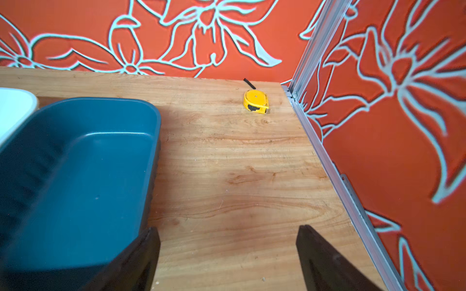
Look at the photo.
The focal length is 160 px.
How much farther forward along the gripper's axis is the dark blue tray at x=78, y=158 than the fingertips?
Around 5.9 inches
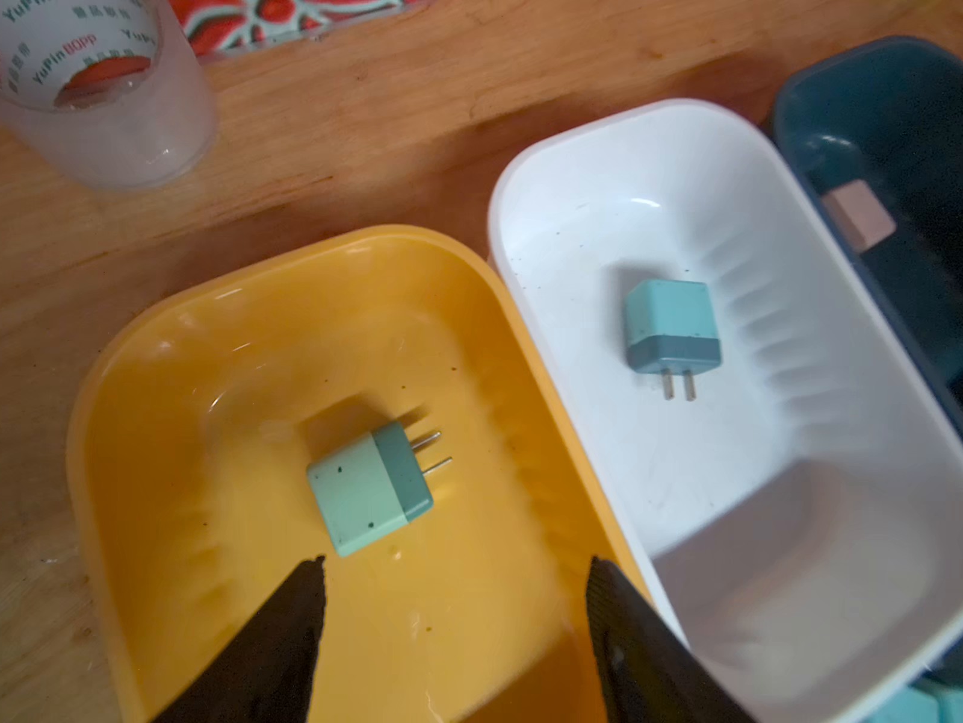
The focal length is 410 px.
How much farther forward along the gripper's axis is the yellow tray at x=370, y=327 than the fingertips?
Around 5.4 inches
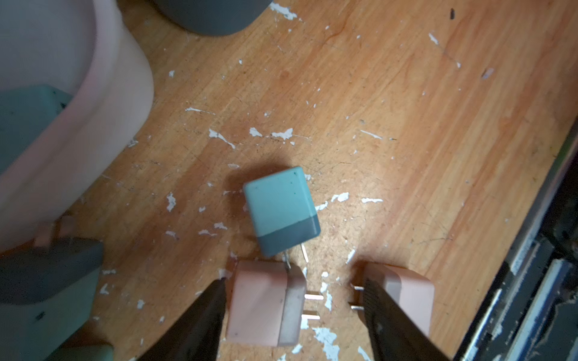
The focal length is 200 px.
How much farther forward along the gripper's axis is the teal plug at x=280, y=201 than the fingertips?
Around 1.7 inches
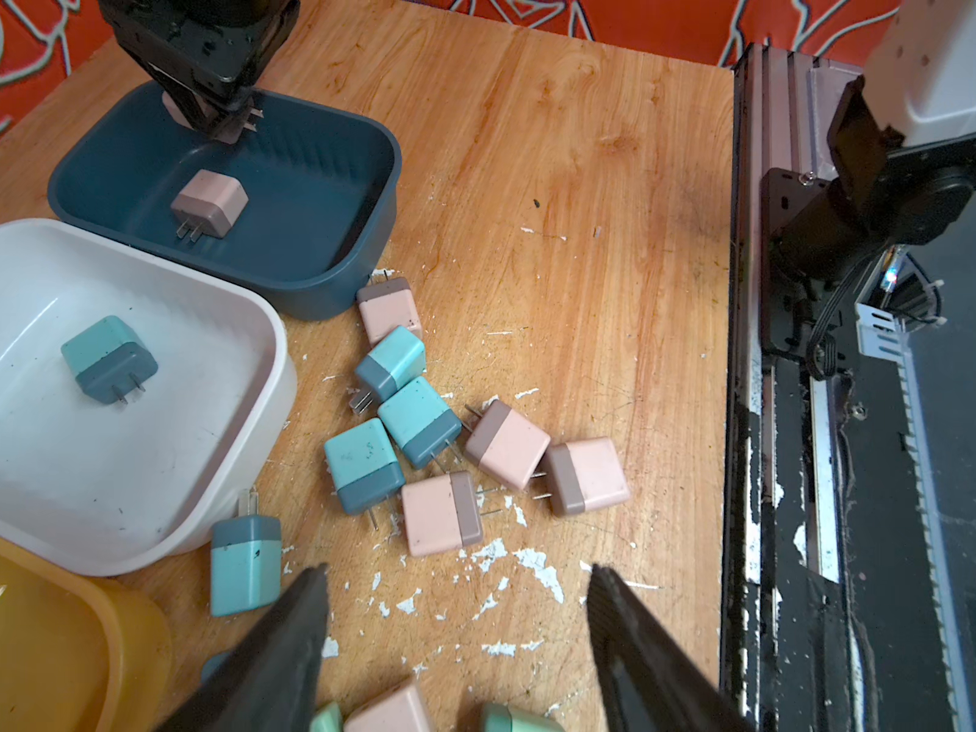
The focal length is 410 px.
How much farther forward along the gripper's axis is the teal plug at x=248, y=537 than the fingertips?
Around 3.9 inches
